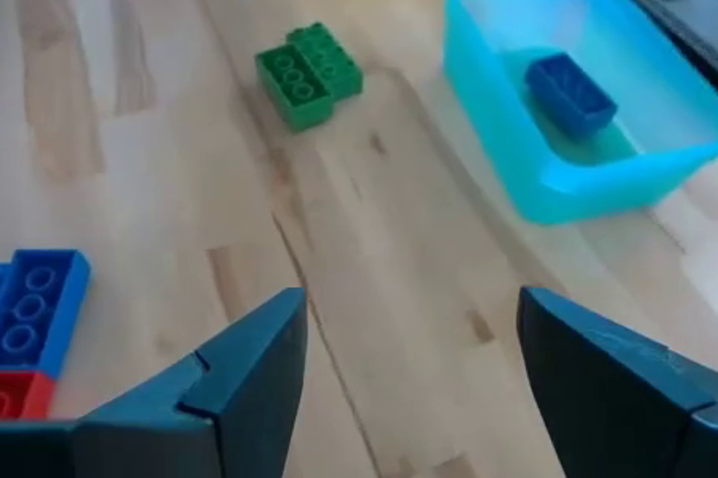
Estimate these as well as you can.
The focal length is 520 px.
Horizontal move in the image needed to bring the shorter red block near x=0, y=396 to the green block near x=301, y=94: right.
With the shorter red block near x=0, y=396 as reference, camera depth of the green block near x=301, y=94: farther.
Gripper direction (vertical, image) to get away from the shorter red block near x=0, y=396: up.
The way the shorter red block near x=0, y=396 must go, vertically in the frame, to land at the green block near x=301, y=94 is up.
